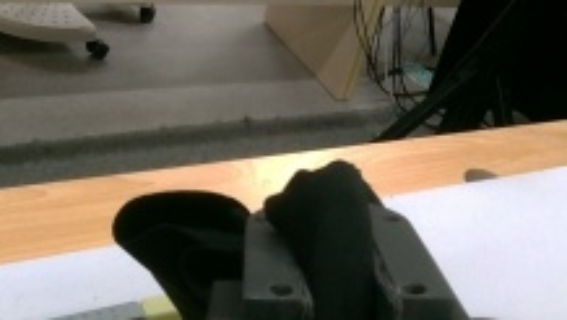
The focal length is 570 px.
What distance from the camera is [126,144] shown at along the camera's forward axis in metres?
1.443

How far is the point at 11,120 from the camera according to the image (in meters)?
1.415

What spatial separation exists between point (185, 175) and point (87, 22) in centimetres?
137.5

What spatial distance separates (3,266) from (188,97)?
4.489ft

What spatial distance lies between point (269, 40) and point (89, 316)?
193.3 centimetres

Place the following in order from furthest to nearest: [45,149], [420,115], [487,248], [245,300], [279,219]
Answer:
[420,115], [45,149], [487,248], [279,219], [245,300]

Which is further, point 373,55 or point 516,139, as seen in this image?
point 373,55

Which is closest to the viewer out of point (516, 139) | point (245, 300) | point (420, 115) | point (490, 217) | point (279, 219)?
point (245, 300)

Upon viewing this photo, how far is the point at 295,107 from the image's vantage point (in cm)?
176.3

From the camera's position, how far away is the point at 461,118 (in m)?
1.659

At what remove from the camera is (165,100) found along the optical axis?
5.378 ft

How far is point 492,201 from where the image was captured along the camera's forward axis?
524mm

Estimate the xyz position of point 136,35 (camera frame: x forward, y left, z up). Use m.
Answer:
(1.915, 0.491, 0.412)

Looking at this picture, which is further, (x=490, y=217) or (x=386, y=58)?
(x=386, y=58)

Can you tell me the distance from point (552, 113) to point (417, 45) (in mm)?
724

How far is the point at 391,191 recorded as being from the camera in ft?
1.753

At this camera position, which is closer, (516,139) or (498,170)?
(498,170)

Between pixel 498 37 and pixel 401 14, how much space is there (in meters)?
0.355

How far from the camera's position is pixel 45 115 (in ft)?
4.805

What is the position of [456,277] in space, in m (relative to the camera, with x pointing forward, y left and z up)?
(0.431, -0.133, -0.090)

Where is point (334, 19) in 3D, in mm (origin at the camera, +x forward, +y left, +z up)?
(1836, -157, 436)

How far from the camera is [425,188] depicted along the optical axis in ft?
1.811

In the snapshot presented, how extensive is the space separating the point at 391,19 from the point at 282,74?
391 millimetres
